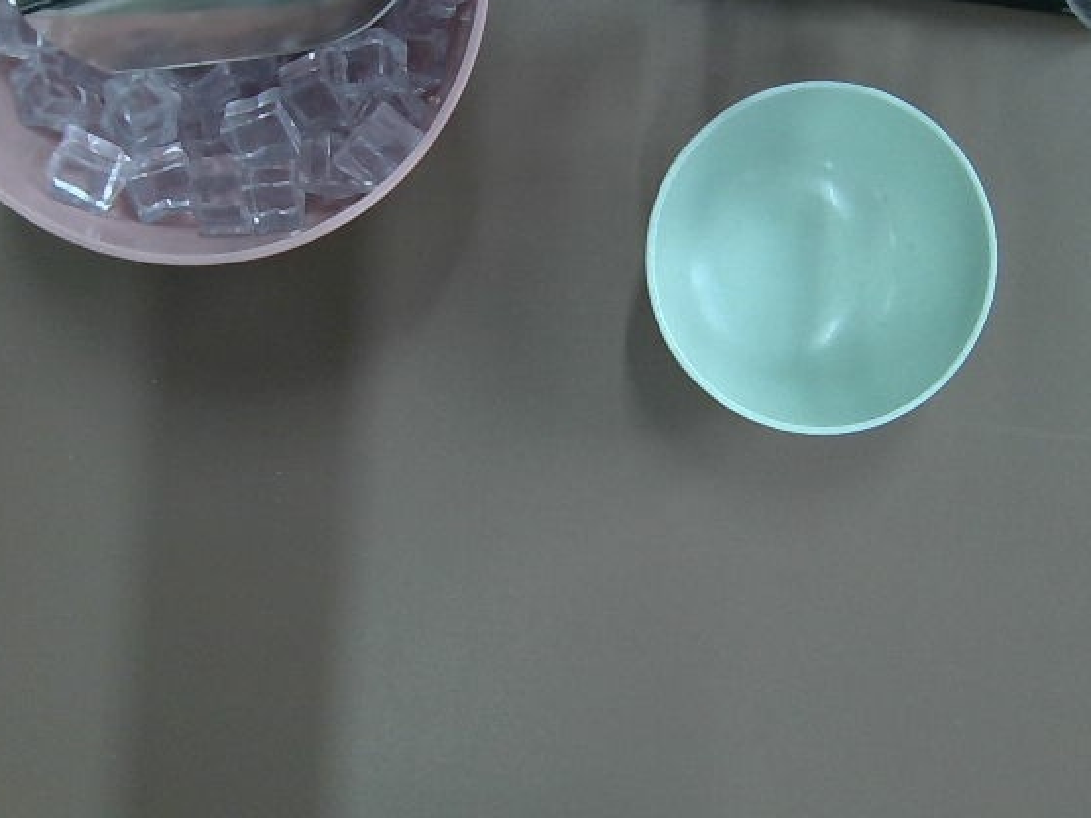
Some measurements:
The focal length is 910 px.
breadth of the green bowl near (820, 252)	134 millimetres
